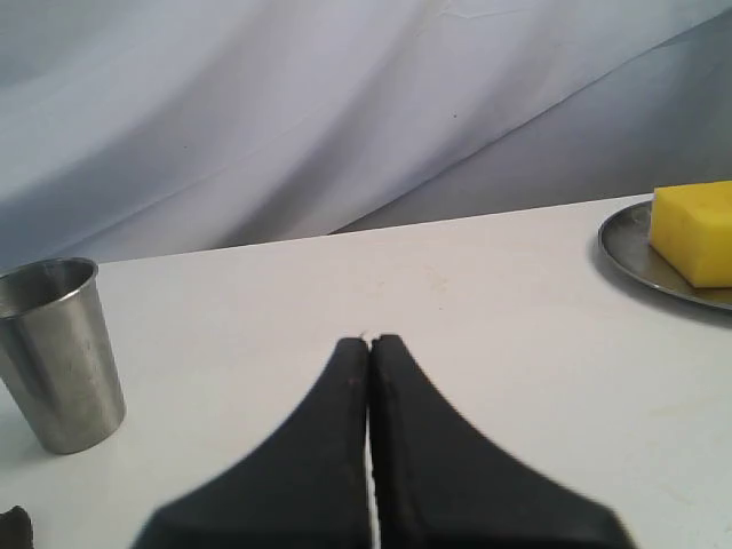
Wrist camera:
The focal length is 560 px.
Between the steel cup and the sponge, my fingertips are closest to the steel cup.
